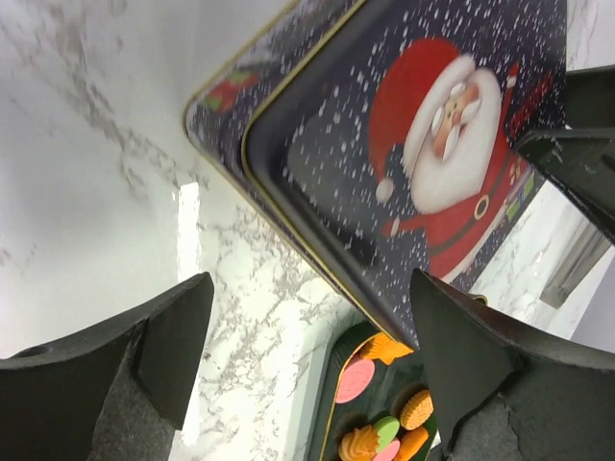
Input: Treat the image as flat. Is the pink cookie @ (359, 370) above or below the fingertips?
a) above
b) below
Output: b
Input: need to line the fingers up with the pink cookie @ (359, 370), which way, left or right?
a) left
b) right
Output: b
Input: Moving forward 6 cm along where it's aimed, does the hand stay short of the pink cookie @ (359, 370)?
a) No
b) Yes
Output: a
